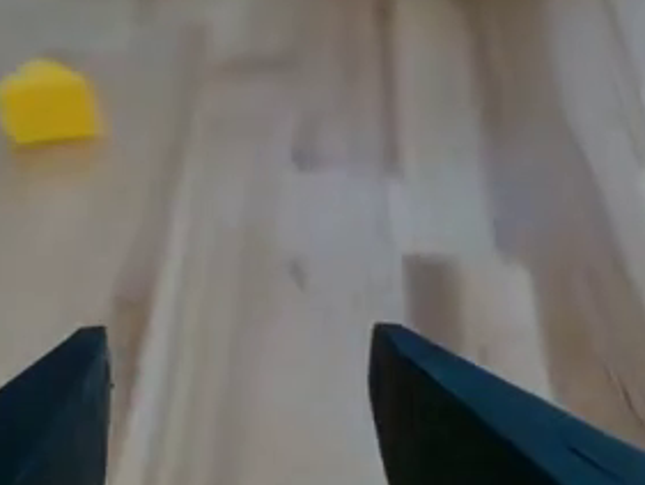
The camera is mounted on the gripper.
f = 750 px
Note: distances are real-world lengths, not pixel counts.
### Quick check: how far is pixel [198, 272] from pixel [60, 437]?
~20.2cm

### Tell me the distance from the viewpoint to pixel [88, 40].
Pixel [88, 40] sits about 35.5cm away.

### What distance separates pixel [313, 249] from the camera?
It's about 28.3cm away.

